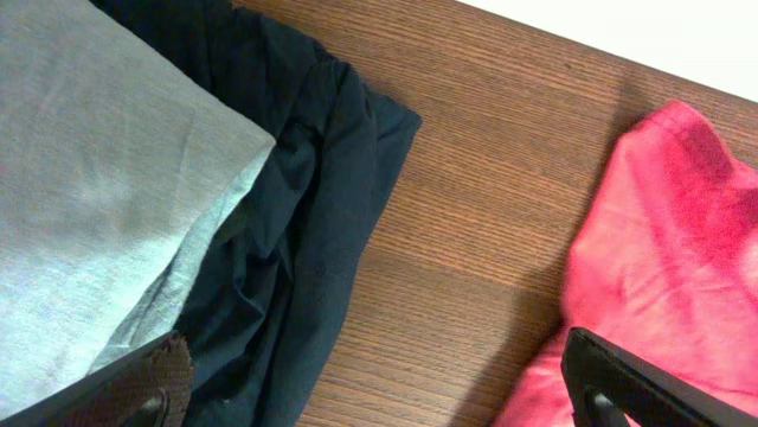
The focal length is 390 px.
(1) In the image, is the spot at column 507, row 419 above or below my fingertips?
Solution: Below
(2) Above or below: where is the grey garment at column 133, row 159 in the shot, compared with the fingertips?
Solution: Above
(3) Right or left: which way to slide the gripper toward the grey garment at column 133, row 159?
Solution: Left
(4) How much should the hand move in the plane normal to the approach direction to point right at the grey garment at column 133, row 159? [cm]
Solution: Left 8 cm, then up 3 cm
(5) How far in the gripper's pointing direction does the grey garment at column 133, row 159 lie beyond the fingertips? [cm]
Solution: 5 cm
